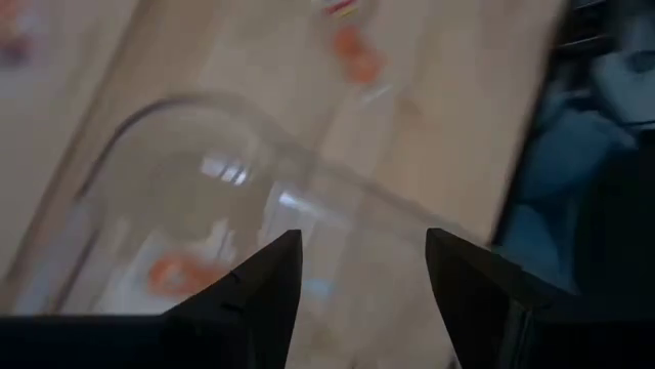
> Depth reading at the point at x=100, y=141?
Roughly 18.4 centimeters from the viewpoint.
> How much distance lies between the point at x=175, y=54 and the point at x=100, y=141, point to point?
Straight line: 6.6 centimeters.
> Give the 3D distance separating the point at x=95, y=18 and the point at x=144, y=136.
I get 6.7 centimeters.
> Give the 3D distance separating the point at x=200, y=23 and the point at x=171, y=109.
roughly 5.6 centimeters
